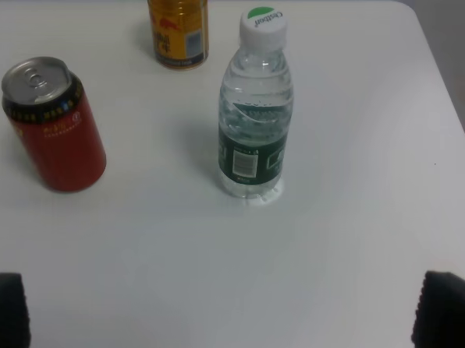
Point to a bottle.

x=254, y=116

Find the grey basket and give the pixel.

Can't see any grey basket.

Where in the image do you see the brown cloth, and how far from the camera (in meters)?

Not in frame.

